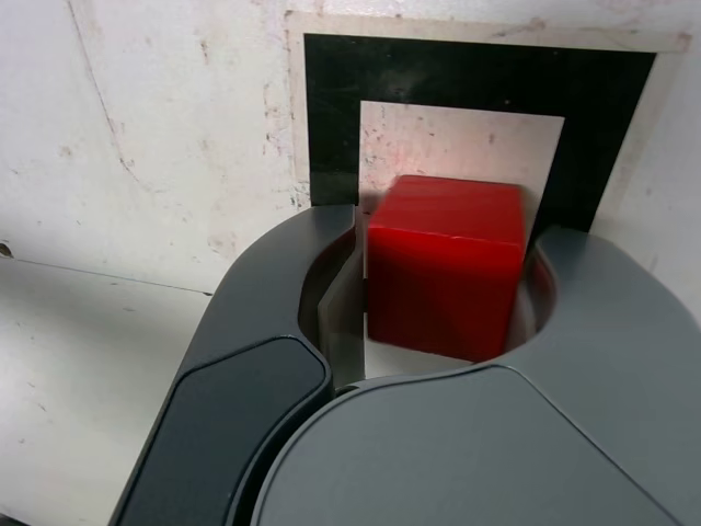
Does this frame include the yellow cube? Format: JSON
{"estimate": false}

Estimate how far from the lens the red cube is. (in cm) Round it. Format: JSON
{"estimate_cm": 11}

